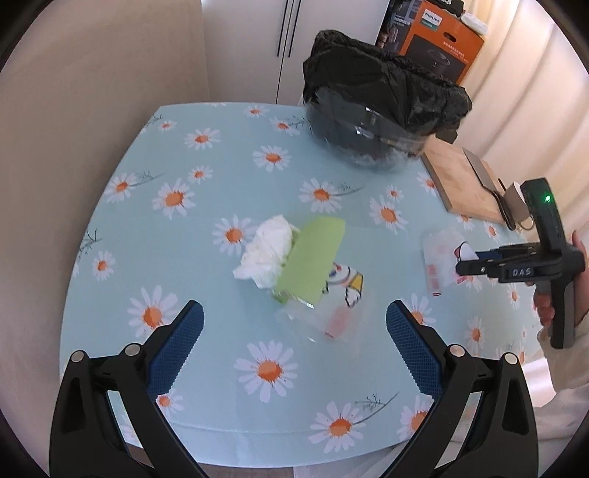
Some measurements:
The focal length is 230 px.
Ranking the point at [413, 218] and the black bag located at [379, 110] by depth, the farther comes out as the point at [413, 218].
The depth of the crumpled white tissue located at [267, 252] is 8.1 in.
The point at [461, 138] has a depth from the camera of 35.0 in.
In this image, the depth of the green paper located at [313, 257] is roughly 7.3 in.
